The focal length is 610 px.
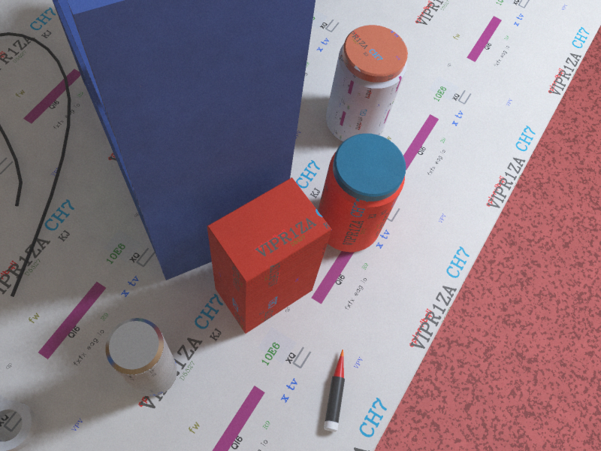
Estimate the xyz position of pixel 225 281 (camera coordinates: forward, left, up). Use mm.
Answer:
(637, 78, -58)

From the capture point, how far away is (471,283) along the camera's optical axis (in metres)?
1.705

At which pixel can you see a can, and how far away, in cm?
(141,356), 55.9 cm

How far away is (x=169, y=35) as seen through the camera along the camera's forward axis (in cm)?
37.9

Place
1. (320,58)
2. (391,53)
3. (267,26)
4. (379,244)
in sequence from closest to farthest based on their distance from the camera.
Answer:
(267,26) → (391,53) → (379,244) → (320,58)

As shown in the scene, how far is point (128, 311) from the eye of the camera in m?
0.711

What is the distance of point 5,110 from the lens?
80.7 centimetres

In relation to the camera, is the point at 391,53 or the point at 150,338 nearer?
the point at 150,338

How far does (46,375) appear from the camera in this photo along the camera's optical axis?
674 millimetres

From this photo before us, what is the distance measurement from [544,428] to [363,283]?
1.070 metres

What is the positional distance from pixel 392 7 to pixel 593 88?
1376 mm

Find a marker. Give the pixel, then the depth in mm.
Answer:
(335, 396), 676 mm

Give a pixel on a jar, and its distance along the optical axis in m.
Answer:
(366, 81), 0.710 m

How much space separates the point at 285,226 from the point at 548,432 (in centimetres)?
128.7

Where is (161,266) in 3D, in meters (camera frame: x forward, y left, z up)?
(0.688, 0.156, -0.046)

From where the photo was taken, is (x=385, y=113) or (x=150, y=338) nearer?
(x=150, y=338)

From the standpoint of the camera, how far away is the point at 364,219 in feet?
2.207

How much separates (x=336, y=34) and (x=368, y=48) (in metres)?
0.214

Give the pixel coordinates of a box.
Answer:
(267, 253)

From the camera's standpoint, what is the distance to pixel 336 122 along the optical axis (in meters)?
0.802

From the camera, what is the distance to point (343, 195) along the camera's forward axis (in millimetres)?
645
